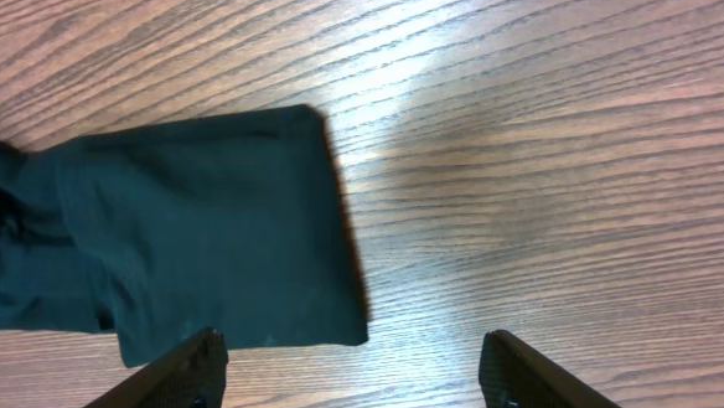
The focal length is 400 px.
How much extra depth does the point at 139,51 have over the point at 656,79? Seen from the camera, the point at 139,51 lies further off than the point at 656,79 by about 37 mm.
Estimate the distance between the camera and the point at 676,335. Measured from the camera, the point at 676,335 is 238 mm away.
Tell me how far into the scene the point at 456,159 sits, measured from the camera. The depth of the point at 456,159 is 230 mm.
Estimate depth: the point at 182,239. The z-distance from the camera to the point at 182,239 is 258 mm.
